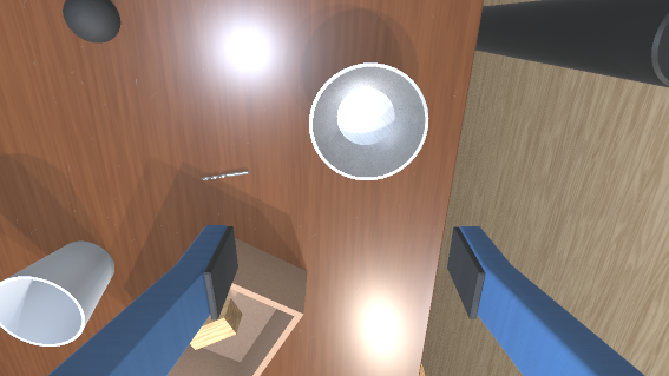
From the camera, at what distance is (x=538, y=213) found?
27.92 inches

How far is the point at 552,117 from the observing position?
26.44 inches

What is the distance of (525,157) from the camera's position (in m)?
0.761

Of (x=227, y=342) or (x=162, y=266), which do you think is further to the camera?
(x=227, y=342)

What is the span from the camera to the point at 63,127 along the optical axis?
1.223 feet

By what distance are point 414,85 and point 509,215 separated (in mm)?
608

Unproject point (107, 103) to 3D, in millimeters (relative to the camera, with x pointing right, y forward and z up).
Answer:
(-215, 364, 81)

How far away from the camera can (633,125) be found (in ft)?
1.616

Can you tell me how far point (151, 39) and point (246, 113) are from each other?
4.03 inches

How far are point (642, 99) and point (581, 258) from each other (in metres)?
0.251

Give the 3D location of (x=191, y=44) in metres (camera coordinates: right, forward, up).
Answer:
(-0.129, 0.343, 0.130)

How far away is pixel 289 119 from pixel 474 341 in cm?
88.5

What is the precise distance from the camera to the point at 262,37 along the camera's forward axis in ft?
1.120

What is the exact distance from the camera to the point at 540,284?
69.6 cm

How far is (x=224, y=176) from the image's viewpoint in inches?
15.46

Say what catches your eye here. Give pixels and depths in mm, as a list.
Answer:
- cup (47, 304): 407 mm
- bin (255, 335): 479 mm
- bowl (368, 121): 370 mm
- block (218, 327): 430 mm
- ball (91, 17): 299 mm

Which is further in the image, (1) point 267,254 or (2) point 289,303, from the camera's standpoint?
(1) point 267,254

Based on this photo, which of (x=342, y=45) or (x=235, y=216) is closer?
(x=342, y=45)
